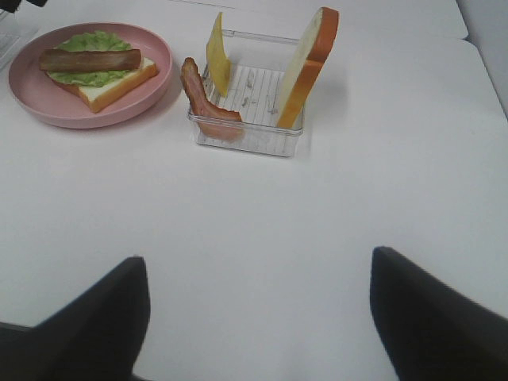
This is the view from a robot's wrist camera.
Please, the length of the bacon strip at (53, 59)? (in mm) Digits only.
126
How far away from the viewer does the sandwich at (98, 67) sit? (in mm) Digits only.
517
